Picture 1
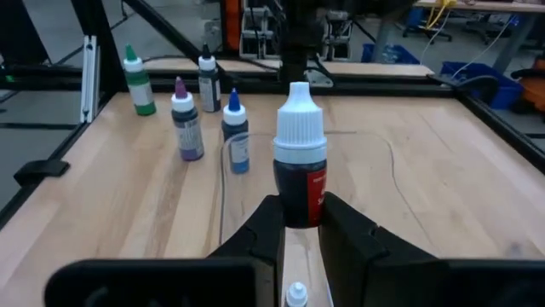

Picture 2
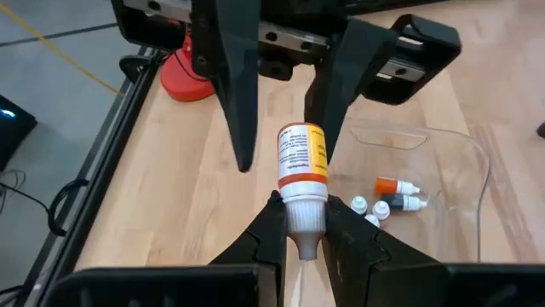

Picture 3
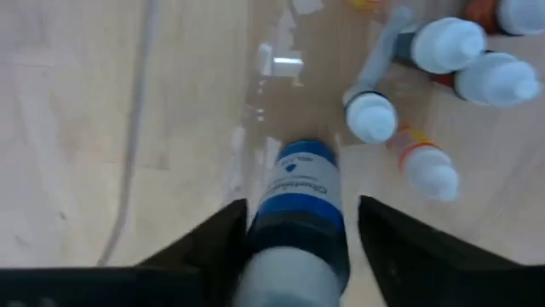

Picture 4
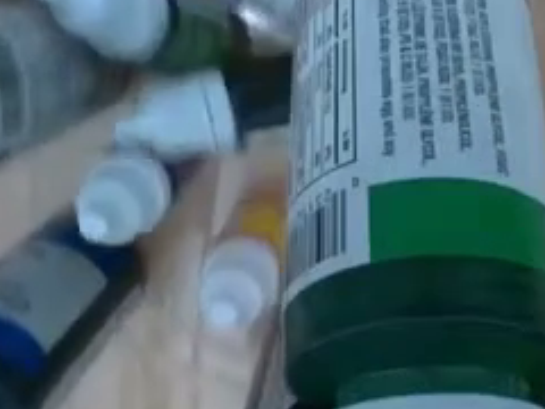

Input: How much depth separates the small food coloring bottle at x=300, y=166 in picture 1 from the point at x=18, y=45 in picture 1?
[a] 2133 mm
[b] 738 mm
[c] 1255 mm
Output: a
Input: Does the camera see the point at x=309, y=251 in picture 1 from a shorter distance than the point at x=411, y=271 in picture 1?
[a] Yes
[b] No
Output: b
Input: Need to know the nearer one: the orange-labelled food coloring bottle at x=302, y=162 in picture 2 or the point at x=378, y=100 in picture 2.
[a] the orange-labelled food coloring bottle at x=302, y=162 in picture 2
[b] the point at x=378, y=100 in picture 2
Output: a
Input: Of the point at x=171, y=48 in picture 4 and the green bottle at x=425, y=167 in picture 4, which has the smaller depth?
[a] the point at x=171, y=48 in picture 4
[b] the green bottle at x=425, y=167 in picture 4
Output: b
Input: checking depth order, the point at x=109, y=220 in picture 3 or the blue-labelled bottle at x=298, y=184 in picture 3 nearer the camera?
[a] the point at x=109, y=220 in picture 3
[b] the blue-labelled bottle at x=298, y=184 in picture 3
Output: b
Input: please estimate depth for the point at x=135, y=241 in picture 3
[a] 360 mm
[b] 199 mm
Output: b
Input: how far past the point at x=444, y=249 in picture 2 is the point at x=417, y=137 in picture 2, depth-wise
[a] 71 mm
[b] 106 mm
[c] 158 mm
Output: a
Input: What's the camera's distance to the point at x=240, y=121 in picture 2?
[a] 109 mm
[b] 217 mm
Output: a
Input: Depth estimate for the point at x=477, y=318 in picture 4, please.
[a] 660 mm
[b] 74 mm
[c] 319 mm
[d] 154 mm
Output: b
